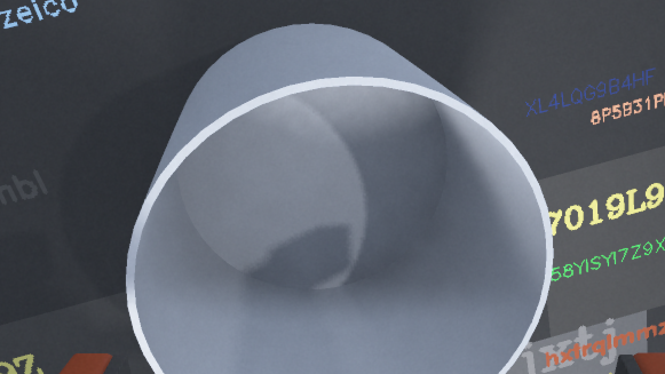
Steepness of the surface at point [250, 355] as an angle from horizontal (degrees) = 89
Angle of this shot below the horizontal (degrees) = 68
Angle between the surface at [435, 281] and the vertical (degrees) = 2
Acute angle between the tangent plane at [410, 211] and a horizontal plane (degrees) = 0
